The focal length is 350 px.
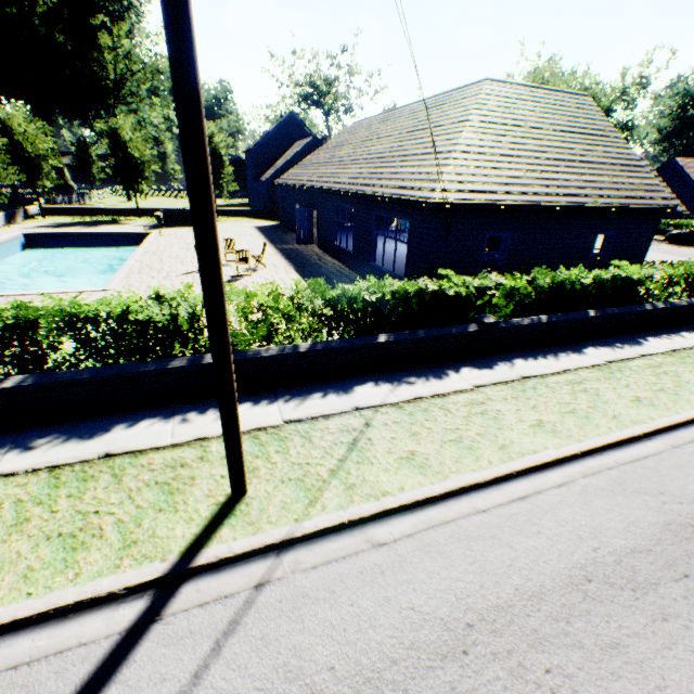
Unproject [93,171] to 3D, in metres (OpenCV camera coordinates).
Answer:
(-37.97, -26.26, 52.03)

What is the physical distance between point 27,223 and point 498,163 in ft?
106

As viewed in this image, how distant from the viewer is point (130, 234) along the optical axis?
2431cm

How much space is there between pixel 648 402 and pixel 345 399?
6157mm

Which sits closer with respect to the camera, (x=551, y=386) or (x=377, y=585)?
(x=377, y=585)

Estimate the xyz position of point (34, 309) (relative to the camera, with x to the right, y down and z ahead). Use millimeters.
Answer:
(-5223, -625, 5793)

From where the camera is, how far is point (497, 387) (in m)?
7.32

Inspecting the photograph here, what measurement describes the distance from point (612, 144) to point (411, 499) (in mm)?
17207

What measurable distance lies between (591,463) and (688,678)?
2.81 meters

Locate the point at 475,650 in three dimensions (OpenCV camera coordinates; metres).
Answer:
(1.21, 2.85, 3.26)

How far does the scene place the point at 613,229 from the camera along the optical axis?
12.9 m

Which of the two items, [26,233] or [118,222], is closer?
[26,233]

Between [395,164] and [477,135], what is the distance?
126 inches

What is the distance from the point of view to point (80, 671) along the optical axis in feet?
9.88

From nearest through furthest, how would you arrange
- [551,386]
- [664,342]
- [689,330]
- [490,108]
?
1. [551,386]
2. [664,342]
3. [689,330]
4. [490,108]

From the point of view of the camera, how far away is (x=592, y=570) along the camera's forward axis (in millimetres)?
3986

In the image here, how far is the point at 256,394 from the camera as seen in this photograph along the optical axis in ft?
22.2

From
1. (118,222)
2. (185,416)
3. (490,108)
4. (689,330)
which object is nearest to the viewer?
(185,416)

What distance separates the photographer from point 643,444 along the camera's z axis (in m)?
6.05

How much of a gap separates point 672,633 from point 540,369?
5.42 metres

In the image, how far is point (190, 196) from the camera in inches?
118

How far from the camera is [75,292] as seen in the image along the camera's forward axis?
12.1 meters

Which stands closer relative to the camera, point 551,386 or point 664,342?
point 551,386
